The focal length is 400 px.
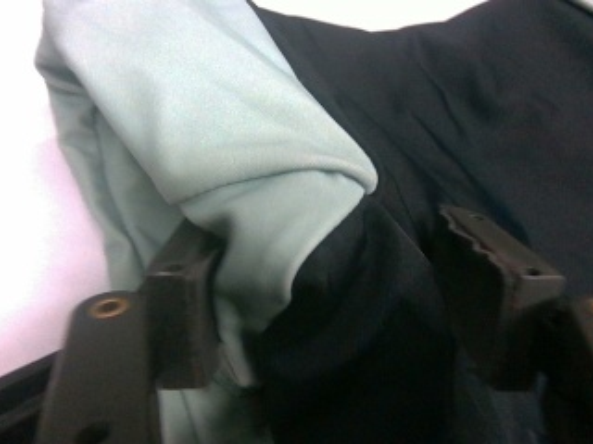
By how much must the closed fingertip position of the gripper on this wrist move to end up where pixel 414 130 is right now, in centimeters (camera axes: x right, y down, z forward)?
(4.1, -4.7, 6.4)

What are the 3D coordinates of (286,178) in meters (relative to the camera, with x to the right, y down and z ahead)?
(-0.002, -0.010, 0.091)

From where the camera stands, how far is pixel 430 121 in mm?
179

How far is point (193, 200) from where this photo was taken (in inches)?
3.50

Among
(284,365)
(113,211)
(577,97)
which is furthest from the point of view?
(577,97)

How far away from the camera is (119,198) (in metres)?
0.109

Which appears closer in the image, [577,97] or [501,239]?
[501,239]

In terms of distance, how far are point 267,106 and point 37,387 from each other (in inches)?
2.83

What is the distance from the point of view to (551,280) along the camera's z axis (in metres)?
0.070

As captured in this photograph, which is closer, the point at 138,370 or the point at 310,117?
the point at 138,370

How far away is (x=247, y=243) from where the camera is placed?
3.37 inches

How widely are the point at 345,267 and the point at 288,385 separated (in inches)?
1.12

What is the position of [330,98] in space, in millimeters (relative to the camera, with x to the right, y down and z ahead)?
(15, -53, 172)

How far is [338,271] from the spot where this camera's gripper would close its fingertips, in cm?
2.3

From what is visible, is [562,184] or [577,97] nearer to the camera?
[562,184]

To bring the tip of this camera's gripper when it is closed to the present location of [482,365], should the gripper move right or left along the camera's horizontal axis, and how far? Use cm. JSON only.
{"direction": "right", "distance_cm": 2.6}

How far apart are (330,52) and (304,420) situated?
0.505 feet

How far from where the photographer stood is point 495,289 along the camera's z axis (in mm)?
73

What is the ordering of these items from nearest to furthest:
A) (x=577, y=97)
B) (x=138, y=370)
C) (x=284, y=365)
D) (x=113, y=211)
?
1. (x=138, y=370)
2. (x=284, y=365)
3. (x=113, y=211)
4. (x=577, y=97)

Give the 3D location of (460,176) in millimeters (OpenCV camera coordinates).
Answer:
(70, -19, 171)

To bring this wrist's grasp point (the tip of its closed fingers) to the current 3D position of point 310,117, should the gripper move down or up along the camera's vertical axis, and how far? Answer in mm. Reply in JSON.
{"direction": "up", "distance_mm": 32}

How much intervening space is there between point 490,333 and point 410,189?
0.096 m

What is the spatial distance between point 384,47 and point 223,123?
12.8cm

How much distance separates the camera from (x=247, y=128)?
3.67 inches

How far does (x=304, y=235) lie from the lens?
0.085 metres

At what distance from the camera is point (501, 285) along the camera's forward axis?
72 mm

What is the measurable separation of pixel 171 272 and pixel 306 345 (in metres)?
0.033
